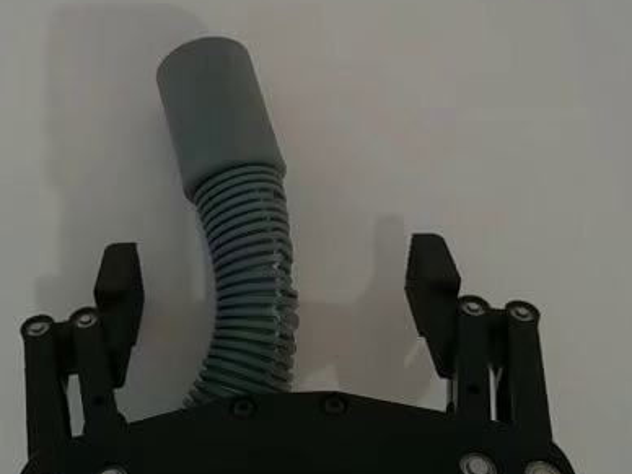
What's the range from the camera to pixel x=181, y=347? Use mm. Roughly is fine. Digits only.
175
Need depth of pixel x=377, y=264 from the camera. Use mm. Roughly is fine. Digits only.
190
camera to pixel x=292, y=98 distance pls
Use mm. Roughly is fine. Digits only.
199
What's the camera's distance to pixel x=566, y=105? Use mm. Roughly is fine. Digits only.
214
Distance from pixel x=566, y=105 to pixel x=292, y=98? Use mm. Roughly is fine. Digits only.
90
How far apart, point to point, are pixel x=225, y=421 and pixel x=616, y=458? Use mm. Roughly is fine. Digits only.
122
